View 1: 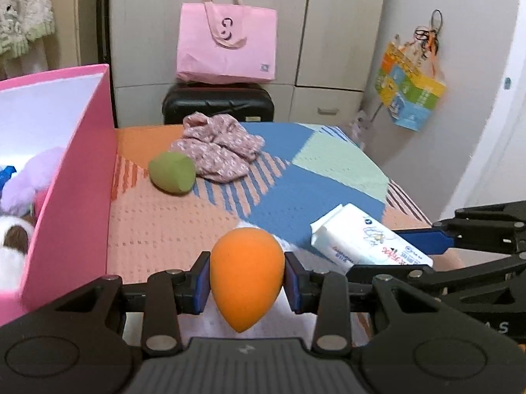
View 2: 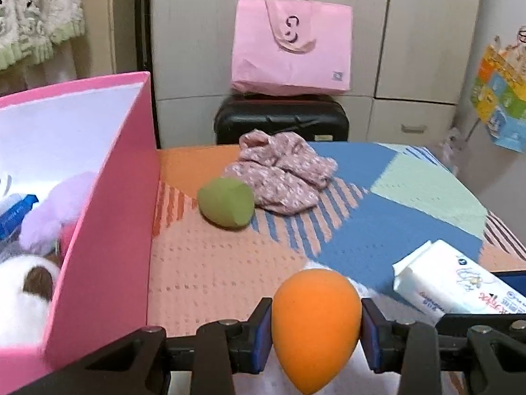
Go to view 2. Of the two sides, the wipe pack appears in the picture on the right.
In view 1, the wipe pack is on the right.
